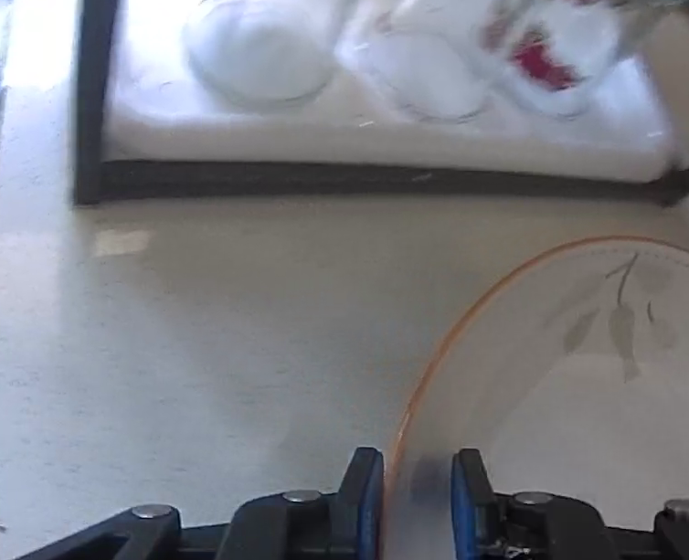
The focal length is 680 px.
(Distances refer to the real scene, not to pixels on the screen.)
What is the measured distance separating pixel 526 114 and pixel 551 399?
0.157 meters

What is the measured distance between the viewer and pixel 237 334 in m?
0.221

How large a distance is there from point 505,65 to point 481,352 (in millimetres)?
174

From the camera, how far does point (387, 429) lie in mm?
226

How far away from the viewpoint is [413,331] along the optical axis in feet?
0.804

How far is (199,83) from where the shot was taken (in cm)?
24.1

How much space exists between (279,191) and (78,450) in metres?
0.114

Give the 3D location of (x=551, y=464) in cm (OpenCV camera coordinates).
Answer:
(5.8, 5.3, 18.4)

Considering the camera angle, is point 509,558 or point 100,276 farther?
point 100,276

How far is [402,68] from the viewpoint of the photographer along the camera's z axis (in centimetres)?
27.7

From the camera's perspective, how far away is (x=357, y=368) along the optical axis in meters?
0.232

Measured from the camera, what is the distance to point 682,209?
0.338m

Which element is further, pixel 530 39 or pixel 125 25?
pixel 530 39

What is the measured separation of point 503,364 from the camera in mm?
179

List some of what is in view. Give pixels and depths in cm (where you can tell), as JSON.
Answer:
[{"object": "upturned glasses", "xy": [413, 7]}, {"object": "plate", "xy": [614, 427], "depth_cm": 19.2}, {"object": "white tray", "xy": [386, 135], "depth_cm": 25.4}]

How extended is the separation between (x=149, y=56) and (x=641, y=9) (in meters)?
0.208

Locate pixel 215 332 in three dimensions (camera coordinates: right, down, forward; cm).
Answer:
(-4.2, 1.6, 21.9)

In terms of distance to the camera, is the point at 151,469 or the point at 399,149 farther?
the point at 399,149
